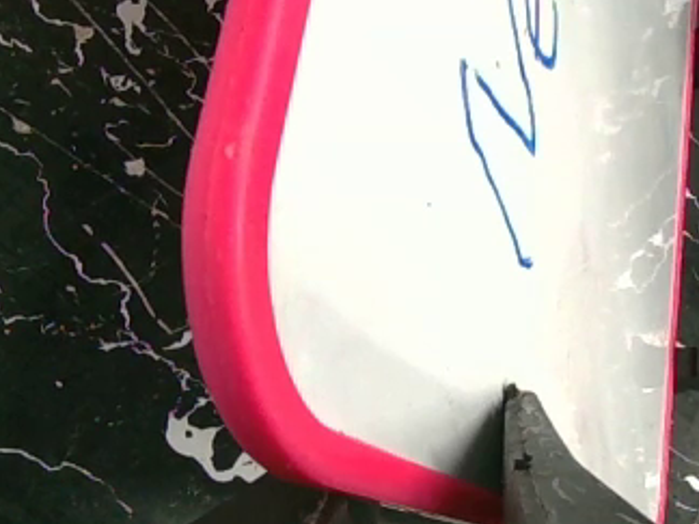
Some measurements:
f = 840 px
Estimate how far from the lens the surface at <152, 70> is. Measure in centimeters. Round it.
30 centimeters
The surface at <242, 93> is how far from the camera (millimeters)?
75 millimeters
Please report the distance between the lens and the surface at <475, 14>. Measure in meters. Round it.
0.13 meters
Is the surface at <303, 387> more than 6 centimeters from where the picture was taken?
Yes
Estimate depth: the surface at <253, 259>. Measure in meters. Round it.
0.07 meters
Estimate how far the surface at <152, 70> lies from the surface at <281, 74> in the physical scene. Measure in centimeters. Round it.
24 centimeters
